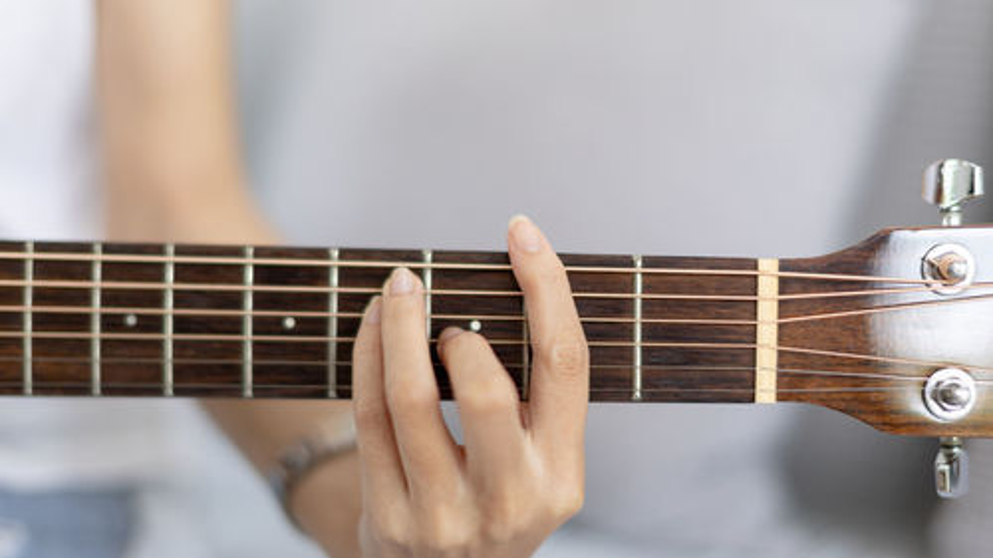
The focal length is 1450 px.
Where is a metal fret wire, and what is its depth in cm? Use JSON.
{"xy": [96, 322], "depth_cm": 44.7}
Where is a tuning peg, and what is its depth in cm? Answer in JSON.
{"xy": [952, 187], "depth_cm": 44.2}
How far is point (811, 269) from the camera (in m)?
0.447
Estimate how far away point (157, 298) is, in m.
0.447
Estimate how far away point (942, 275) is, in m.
0.439
